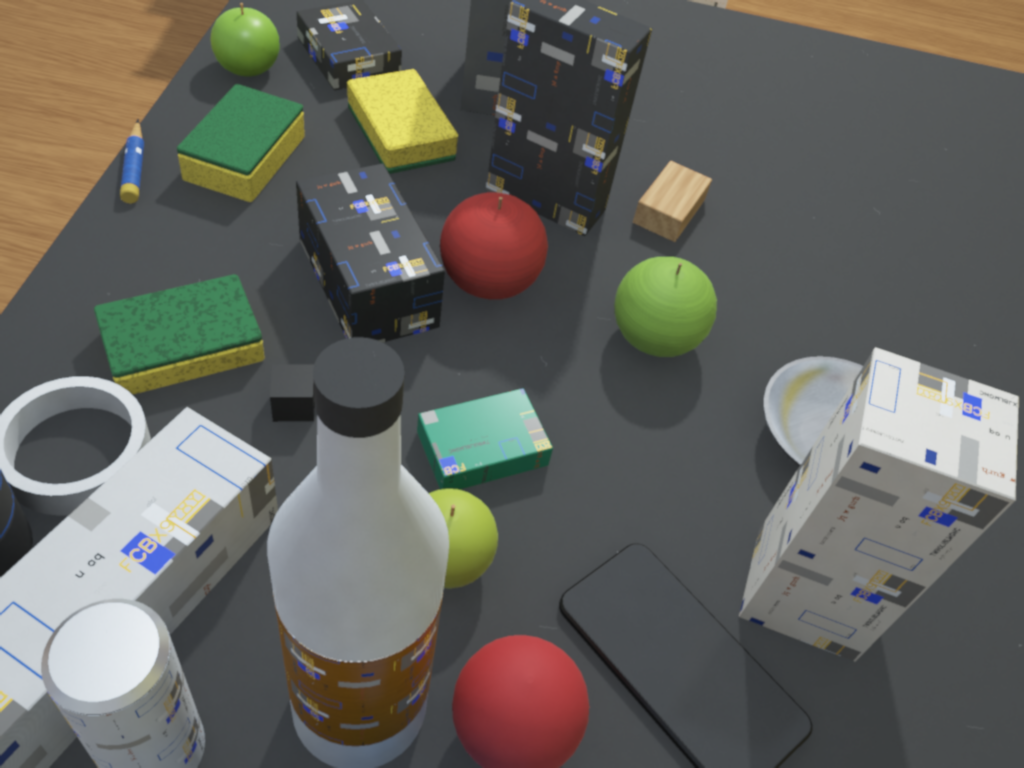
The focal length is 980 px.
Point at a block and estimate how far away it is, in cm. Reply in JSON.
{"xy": [292, 393], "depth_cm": 65.2}
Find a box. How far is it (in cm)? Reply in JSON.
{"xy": [347, 42], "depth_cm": 90.5}
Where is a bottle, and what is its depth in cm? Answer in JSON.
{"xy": [358, 569], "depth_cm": 37.7}
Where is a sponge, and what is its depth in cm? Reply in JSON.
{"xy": [179, 334], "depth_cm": 67.2}
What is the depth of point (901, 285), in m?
0.834
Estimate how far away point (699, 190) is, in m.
0.841
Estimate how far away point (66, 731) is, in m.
0.514
